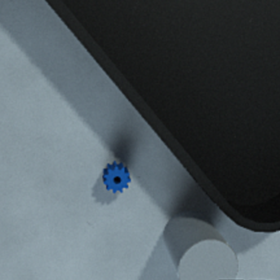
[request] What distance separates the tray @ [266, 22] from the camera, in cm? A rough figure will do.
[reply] About 35 cm from the camera.
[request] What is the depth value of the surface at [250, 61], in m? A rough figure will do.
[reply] Its depth is about 0.36 m.
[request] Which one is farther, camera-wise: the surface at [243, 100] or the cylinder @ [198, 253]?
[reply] The surface at [243, 100] sits farther back.
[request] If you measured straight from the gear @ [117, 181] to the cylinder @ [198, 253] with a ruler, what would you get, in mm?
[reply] Somewhere around 81 mm.
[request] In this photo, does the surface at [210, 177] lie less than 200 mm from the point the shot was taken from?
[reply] No
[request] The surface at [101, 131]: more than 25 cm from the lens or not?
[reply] Yes
